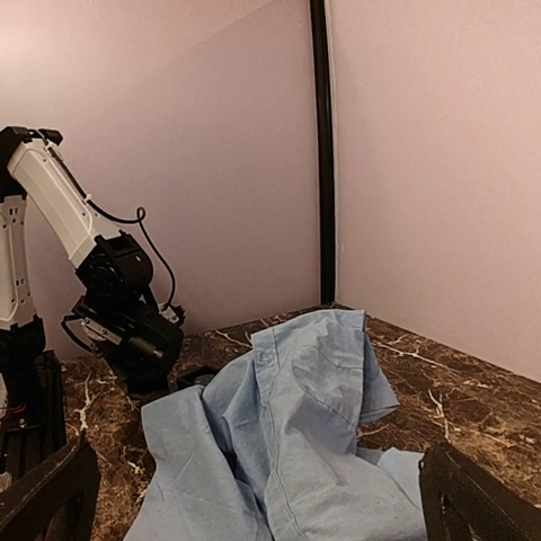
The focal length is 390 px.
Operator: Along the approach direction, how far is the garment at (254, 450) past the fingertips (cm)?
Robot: 19.2 cm
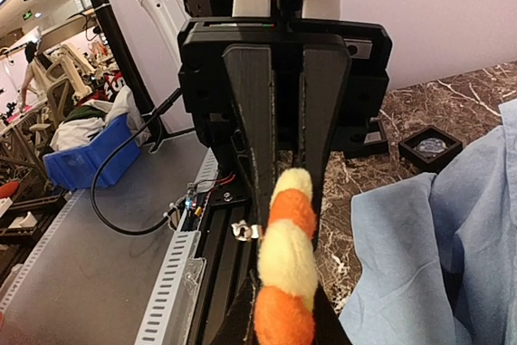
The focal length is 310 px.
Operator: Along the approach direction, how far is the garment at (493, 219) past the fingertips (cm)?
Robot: 8.2 cm
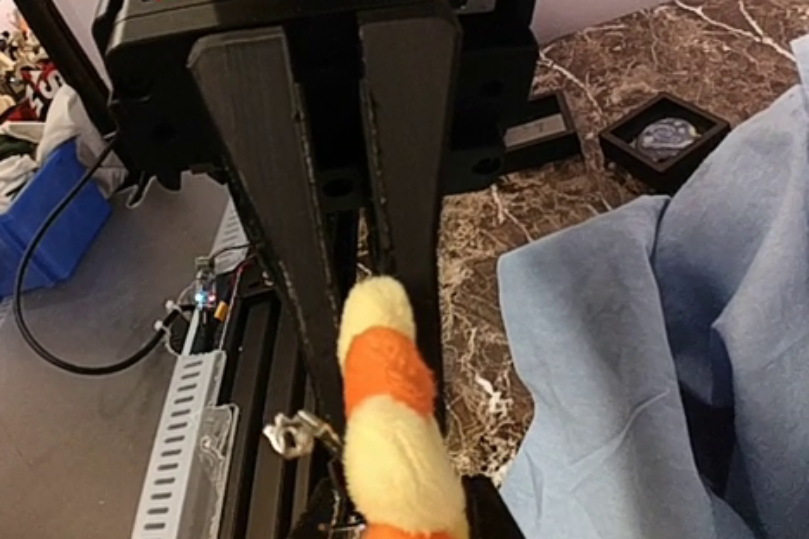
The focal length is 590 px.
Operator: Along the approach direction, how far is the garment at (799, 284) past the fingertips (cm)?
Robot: 8.4 cm
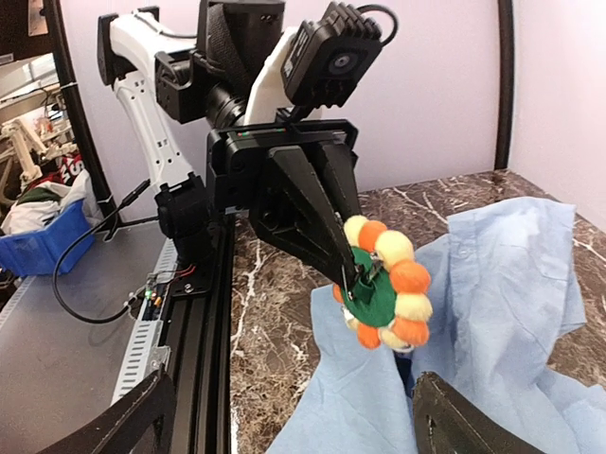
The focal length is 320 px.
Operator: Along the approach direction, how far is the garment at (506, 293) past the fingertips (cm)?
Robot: 11.1 cm
